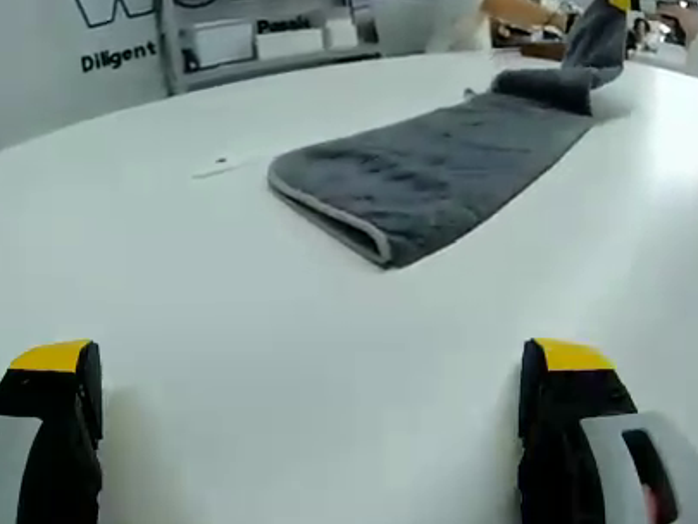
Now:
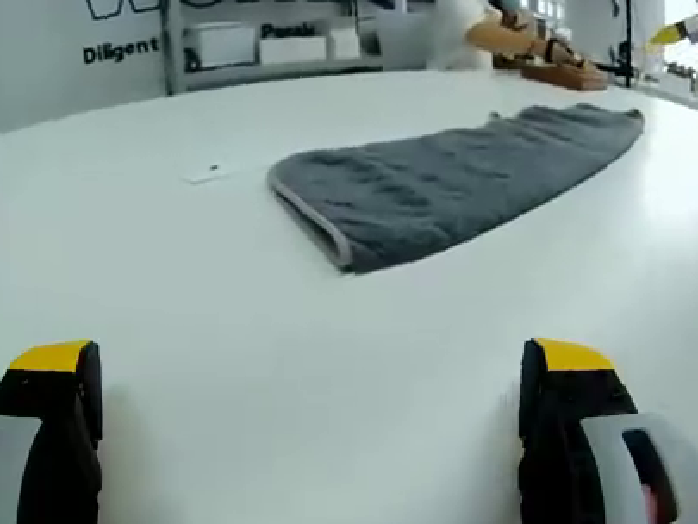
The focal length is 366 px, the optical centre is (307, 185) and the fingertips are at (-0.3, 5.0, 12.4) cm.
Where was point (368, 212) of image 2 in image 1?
[392, 202]
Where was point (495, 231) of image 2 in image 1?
[504, 209]
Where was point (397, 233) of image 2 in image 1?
[430, 220]
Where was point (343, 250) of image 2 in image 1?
[382, 245]
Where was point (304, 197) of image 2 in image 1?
[316, 193]
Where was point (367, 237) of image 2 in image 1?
[402, 227]
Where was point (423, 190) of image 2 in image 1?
[435, 173]
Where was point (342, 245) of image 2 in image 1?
[379, 240]
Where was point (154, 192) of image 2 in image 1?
[162, 189]
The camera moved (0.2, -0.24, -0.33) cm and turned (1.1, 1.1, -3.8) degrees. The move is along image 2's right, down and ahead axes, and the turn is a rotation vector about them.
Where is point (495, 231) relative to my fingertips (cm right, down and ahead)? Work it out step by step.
Match in image 1: (504, 209)
Lens distortion: too large to triangulate
Estimated depth ≈ 21.0 cm
Right of the camera ≈ 12.0 cm
Down from the camera ≈ 2.9 cm
Offset = (right, down, depth) - fingertips = (12.0, 2.9, 21.0) - (-0.3, 5.0, 12.4) = (12.3, -2.1, 8.6) cm
If I closed now, would that point be between the fingertips? no
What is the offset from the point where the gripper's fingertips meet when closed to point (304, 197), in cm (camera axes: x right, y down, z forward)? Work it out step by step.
Match in image 1: (316, 193)
Lens distortion: small
Corrected for the turn = (316, 193) rotated by (-1.1, -1.1, 3.8) degrees = (308, 200)
Parallax in x = 308 - 304 = 4 px, too small to triangulate
Estimated depth ≈ 24.1 cm
Right of the camera = (x - centre x) · depth / focal length = (304 - 307) · 24.1 / 366 = -0.2 cm
Down from the camera = (y - centre y) · depth / focal length = (197 - 185) · 24.1 / 366 = 0.8 cm
Offset = (right, down, depth) - fingertips = (-0.2, 0.8, 24.1) - (-0.3, 5.0, 12.4) = (0.1, -4.2, 11.7) cm
If I closed now, would that point be between the fingertips? no
